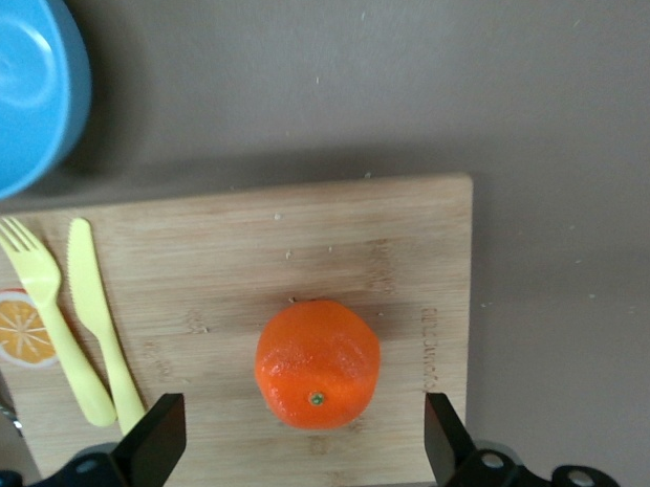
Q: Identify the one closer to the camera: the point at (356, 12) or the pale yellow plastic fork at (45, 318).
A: the point at (356, 12)
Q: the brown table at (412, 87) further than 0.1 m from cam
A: yep
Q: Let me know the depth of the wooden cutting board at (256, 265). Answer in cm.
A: 25.3 cm
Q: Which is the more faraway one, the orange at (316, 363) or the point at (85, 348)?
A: the point at (85, 348)
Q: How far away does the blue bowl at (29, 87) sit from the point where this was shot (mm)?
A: 218 mm
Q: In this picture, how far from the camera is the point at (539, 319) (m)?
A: 0.275 m
